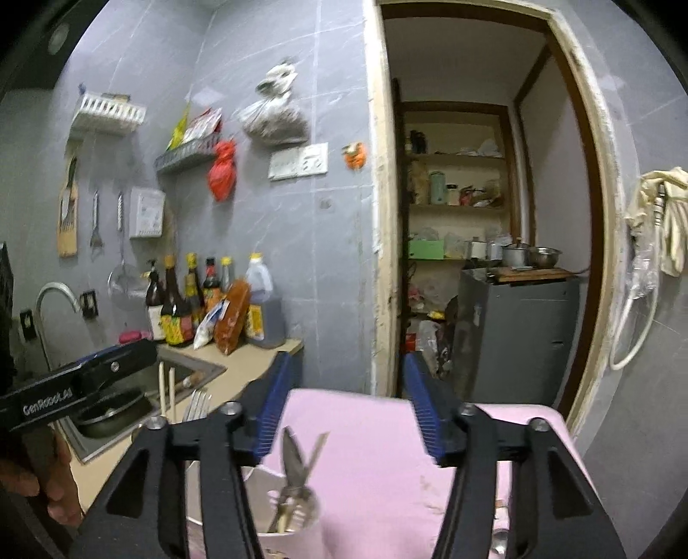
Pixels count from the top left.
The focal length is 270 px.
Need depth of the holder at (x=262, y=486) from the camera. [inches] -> About 6.7 inches
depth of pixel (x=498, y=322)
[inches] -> About 36.1 inches
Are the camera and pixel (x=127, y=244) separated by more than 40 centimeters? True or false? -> True
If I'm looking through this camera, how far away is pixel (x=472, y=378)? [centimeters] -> About 104.7 centimeters
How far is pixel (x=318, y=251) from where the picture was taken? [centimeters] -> About 69.2 centimeters
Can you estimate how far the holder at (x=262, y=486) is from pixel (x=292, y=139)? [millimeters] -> About 728 millimeters
